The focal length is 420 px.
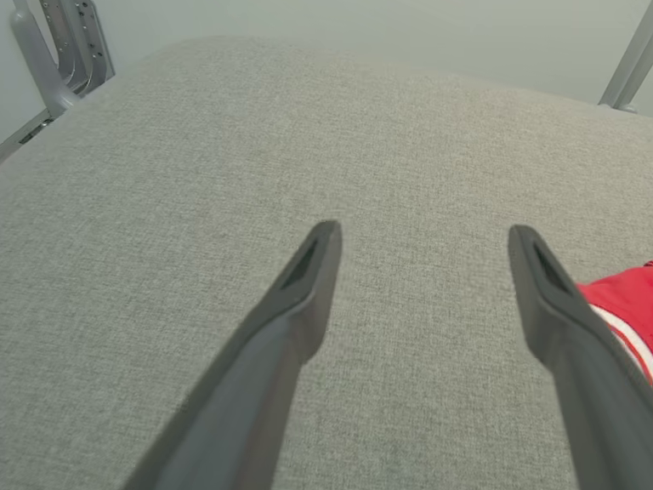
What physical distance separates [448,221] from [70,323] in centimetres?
20.4

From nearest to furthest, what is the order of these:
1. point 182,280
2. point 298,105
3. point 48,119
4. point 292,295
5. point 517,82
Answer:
point 292,295 < point 182,280 < point 298,105 < point 517,82 < point 48,119

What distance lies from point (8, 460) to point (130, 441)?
4.4cm

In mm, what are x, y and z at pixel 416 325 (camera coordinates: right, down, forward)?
(46, 41, 211)

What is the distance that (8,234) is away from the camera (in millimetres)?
256

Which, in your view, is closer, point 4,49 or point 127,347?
point 127,347

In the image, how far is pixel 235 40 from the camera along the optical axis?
430 millimetres

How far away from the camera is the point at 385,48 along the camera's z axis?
0.685 m

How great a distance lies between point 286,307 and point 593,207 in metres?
0.272

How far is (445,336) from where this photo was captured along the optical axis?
20.7 cm

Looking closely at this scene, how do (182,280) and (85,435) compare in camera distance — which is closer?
(85,435)

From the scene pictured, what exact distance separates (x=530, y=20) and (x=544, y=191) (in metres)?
0.481

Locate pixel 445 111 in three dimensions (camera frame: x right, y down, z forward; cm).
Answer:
(10.3, -11.8, 34.5)

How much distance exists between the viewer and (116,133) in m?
0.318

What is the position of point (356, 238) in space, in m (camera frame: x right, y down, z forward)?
(0.018, -0.004, 0.245)

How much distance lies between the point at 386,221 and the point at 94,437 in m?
0.171

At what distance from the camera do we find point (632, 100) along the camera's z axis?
0.639m

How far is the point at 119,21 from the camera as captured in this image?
781mm

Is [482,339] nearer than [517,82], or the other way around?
[482,339]

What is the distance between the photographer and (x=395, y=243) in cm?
24.3

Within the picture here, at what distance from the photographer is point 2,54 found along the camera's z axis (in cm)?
67.8

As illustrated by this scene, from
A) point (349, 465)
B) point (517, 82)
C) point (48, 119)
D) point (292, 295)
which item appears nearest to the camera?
point (292, 295)

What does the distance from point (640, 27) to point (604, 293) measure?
2.009ft
